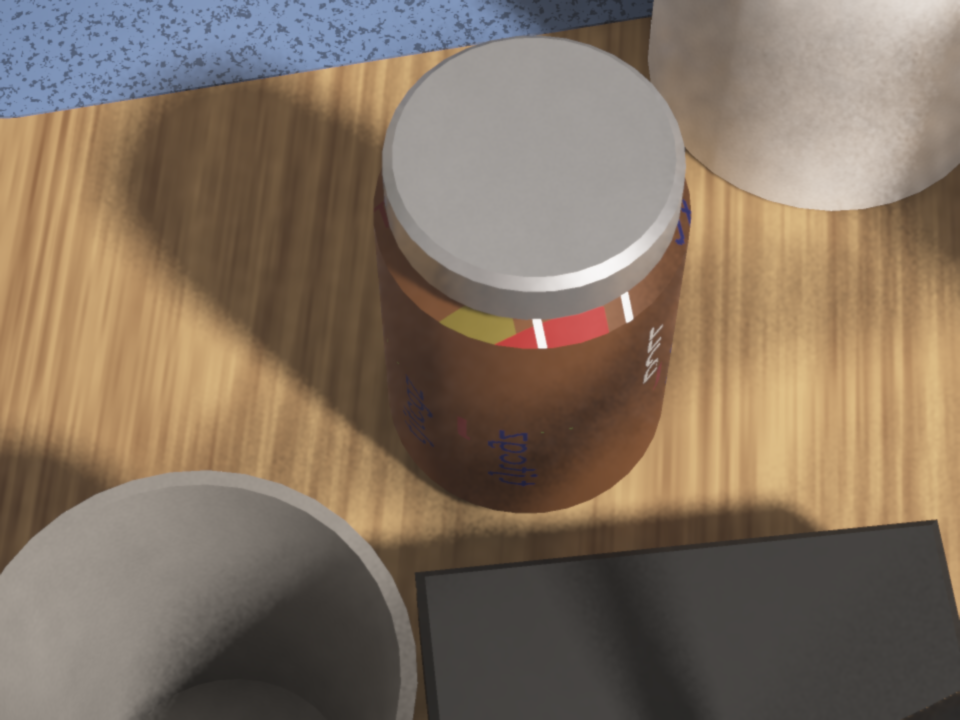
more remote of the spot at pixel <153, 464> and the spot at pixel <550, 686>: The spot at pixel <153, 464>
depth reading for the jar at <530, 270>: 0.417 m
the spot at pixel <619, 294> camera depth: 0.429 m
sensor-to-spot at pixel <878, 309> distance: 0.534 m
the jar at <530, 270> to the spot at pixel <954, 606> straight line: 0.117 m
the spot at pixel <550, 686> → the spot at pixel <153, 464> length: 0.122 m
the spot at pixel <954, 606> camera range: 0.454 m
